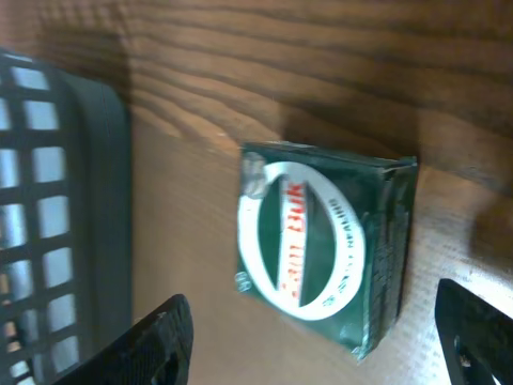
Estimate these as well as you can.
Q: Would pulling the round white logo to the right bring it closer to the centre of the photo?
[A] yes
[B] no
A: [B] no
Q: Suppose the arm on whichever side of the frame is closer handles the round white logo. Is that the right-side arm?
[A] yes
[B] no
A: [A] yes
